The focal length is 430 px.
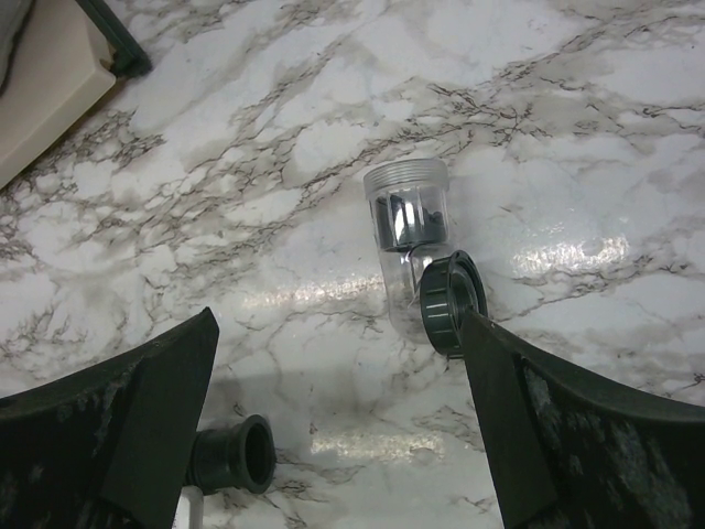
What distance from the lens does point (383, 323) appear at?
1.064ft

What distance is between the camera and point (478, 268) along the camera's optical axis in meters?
0.30

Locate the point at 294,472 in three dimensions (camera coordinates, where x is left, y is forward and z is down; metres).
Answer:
(0.048, 0.337, 0.161)

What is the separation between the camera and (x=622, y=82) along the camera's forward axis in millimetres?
284

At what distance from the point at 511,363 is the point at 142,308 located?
388mm

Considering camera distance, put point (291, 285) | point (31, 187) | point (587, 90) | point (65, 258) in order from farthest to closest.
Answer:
point (31, 187) → point (65, 258) → point (291, 285) → point (587, 90)

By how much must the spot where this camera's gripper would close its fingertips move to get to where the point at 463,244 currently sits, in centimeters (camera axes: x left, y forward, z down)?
(-8.3, 16.1, -3.6)

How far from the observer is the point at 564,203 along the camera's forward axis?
0.29m

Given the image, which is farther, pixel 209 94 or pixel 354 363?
pixel 209 94

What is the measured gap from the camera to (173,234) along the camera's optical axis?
1.323 ft

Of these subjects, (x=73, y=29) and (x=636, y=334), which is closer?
(x=636, y=334)

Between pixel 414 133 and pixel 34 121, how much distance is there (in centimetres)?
39.2

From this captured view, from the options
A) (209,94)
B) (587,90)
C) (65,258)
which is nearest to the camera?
(587,90)

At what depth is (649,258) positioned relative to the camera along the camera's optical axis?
26.8 cm

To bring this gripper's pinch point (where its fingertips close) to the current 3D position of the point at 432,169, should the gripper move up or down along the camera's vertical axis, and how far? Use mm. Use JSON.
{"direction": "up", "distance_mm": 81}

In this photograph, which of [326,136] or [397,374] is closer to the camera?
[397,374]

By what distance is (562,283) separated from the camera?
0.933ft

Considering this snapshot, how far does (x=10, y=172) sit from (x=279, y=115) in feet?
1.07

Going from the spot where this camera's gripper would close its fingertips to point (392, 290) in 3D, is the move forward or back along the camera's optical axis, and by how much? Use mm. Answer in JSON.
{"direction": "forward", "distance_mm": 163}

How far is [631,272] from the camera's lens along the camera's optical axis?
0.889 feet

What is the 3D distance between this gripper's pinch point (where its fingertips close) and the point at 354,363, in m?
0.19

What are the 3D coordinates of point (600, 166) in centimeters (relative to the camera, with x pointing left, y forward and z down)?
(-16.2, 28.3, -6.6)

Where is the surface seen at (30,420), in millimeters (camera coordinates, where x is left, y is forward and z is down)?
(50, 65, 23)

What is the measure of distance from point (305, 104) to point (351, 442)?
0.28m

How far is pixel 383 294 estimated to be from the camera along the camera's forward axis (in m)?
0.33

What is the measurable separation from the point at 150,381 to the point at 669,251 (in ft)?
0.97

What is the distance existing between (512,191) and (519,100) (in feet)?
0.22
